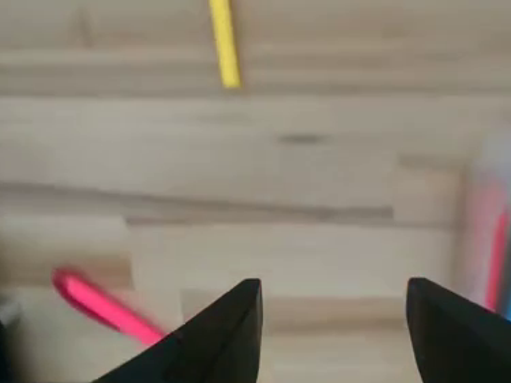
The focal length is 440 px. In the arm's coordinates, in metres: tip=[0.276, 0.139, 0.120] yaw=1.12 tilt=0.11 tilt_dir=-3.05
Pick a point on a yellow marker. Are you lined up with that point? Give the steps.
Yellow marker: at (222, 32)
Where the gripper would land: (332, 199)
Gap right in the image ≈ -0.053 m
Gap up in the image ≈ 0.083 m
Image right, in the arm's axes = (cos(yaw), sin(yaw)) = (cos(1.12), sin(1.12)) = (0.436, 0.900)
Image up, in the arm's axes = (-sin(yaw), cos(yaw)) = (-0.900, 0.436)
Move = gap right × image right + gap up × image up = -0.053 × (0.436, 0.900) + 0.083 × (-0.900, 0.436) = (-0.098, -0.012) m
Goal = tip + move = (0.276, 0.139) + (-0.098, -0.012) = (0.178, 0.127) m
Distance to move = √((-0.098)² + (-0.012)²) = 0.099 m
Lined up (within 0.02 m)? 0.099 ≥ 0.02, so no
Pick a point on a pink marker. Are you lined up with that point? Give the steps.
Pink marker: at (106, 307)
Where the gripper would land: (332, 199)
Gap right in the image ≈ -0.135 m
Gap up in the image ≈ -0.068 m
Image right, in the arm's axes = (cos(yaw), sin(yaw)) = (cos(1.12), sin(1.12)) = (0.436, 0.900)
Image up, in the arm's axes = (-sin(yaw), cos(yaw)) = (-0.900, 0.436)
Move = gap right × image right + gap up × image up = -0.135 × (0.436, 0.900) + (-0.068) × (-0.900, 0.436) = (0.002, -0.151) m
Goal = tip + move = (0.276, 0.139) + (0.002, -0.151) = (0.278, -0.012) m
Distance to move = √(0.002² + (-0.151)²) = 0.151 m
Lined up (within 0.02 m)? 0.151 ≥ 0.02, so no
